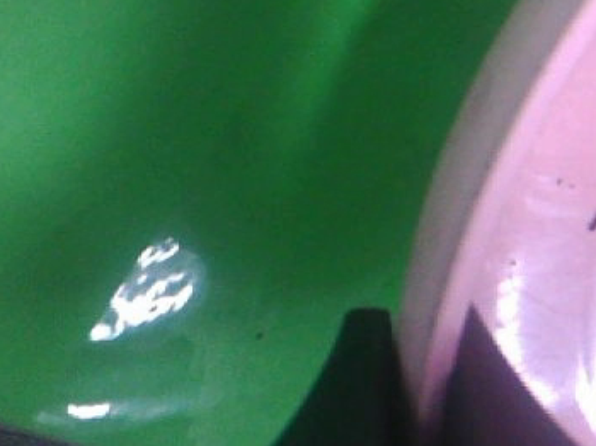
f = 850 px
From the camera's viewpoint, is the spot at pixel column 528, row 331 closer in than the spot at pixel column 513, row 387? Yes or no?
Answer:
No.
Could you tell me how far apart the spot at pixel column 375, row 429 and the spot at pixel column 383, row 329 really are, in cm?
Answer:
Roughly 2.3 cm.
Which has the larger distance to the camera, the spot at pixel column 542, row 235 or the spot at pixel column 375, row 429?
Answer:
The spot at pixel column 542, row 235.
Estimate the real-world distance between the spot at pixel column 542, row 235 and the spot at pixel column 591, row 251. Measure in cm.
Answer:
Roughly 1.2 cm.
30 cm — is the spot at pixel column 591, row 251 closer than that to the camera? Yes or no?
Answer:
Yes.
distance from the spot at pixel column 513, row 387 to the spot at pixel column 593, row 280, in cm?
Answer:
Roughly 4.3 cm.
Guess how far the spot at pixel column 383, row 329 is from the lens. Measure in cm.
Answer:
Roughly 10.9 cm.
